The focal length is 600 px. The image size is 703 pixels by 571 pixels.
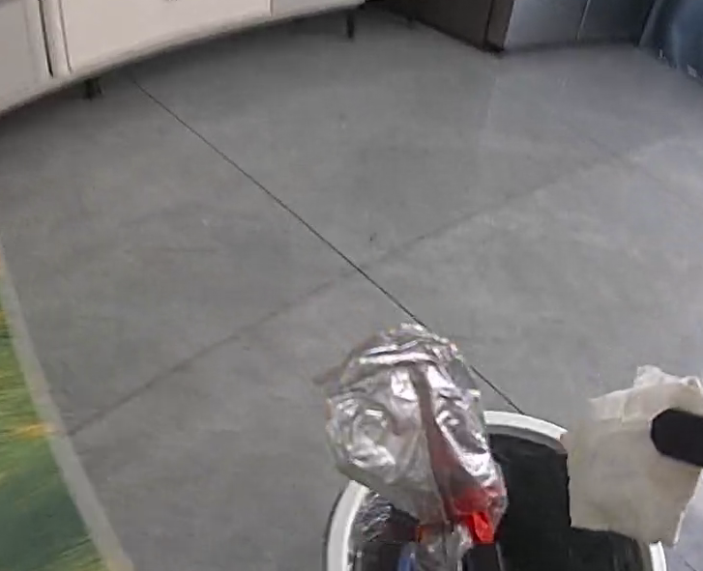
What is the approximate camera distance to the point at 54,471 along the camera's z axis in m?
0.189

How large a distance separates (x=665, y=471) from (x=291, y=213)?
3.086ft

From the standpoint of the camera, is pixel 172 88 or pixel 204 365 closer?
pixel 204 365

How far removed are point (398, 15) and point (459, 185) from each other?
3.672 ft

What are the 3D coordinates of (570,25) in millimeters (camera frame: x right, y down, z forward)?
(696, -925, 1804)

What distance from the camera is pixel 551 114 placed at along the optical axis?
4.870 feet

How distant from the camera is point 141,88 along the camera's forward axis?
58.57 inches

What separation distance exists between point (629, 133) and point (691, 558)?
1.197 m

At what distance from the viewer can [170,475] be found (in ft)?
2.244

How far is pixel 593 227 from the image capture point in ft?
3.645

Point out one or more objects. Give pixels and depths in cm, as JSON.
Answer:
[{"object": "white tissue", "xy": [632, 464], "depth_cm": 19.3}, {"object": "crinkled plastic bag", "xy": [410, 420], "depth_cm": 11.8}]

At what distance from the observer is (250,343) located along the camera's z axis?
84.6 centimetres

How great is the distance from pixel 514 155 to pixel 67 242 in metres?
0.950

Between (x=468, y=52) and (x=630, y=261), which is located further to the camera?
(x=468, y=52)

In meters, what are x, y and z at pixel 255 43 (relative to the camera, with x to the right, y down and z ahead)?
(-0.309, -0.752, 1.716)

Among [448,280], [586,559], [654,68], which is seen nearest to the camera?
[586,559]

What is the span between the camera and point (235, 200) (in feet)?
3.620

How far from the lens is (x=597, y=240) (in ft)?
3.537
